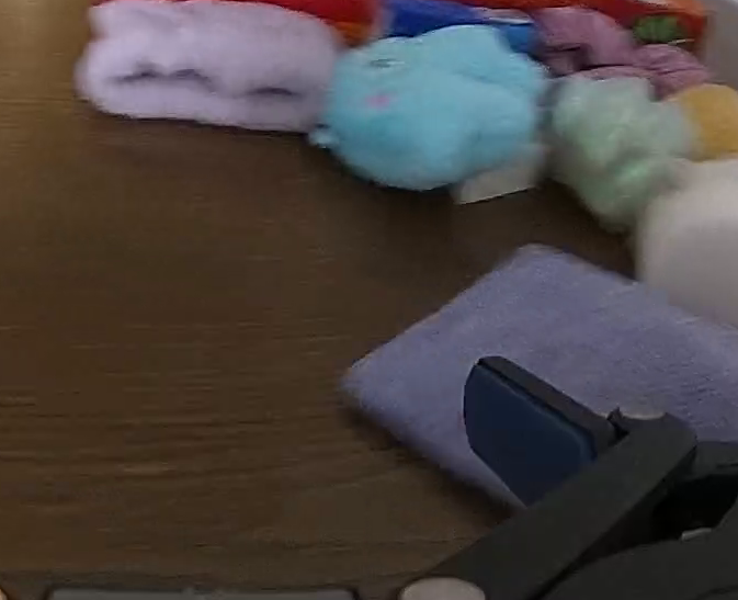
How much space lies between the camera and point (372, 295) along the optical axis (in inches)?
10.25

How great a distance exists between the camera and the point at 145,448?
0.621ft

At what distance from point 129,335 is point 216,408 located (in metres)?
0.035

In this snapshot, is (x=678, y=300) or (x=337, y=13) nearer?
(x=678, y=300)

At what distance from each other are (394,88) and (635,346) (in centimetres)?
13.9

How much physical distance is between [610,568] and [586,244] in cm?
26.1

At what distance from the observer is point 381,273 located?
27.0 cm

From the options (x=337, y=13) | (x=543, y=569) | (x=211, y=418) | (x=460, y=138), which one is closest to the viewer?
(x=543, y=569)

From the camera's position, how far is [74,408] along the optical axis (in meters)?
0.193

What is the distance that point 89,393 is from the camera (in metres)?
0.198

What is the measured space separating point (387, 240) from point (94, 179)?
0.344 ft

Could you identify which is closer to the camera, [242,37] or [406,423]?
[406,423]

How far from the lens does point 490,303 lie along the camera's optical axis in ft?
0.762

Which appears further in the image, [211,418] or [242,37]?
[242,37]

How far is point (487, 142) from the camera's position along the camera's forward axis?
11.47 inches

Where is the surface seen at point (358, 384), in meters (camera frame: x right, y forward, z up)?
(-0.003, 0.218, -0.022)

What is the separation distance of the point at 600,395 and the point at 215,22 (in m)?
0.209

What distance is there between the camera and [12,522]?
162mm

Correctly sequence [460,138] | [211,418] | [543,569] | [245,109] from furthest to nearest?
[245,109], [460,138], [211,418], [543,569]

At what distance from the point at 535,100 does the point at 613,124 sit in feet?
0.109

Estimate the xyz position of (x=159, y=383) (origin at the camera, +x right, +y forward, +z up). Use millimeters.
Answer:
(-53, 207, -22)

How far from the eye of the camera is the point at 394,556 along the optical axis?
18.4 centimetres

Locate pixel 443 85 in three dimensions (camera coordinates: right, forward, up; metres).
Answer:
(0.029, 0.296, 0.078)
